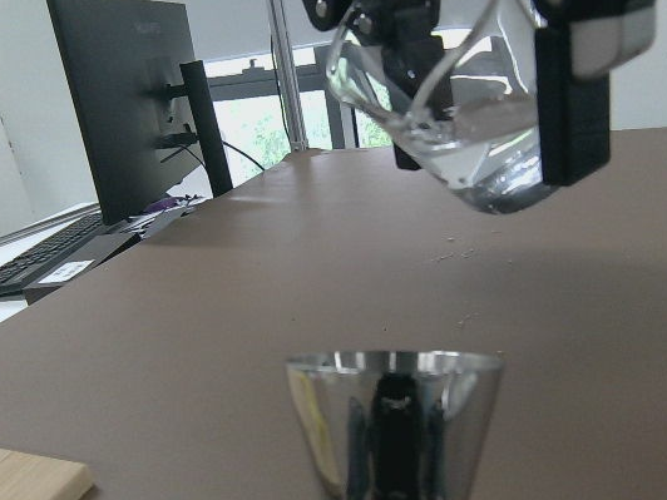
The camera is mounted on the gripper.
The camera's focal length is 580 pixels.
point (23,247) or point (404,341) in front	point (404,341)
point (455,67) or point (337,394) in front	point (337,394)
point (228,209) or point (631,202) in front	point (631,202)
depth at point (566,63)	5 in
point (566,63) to point (23,247) straight line	55 in
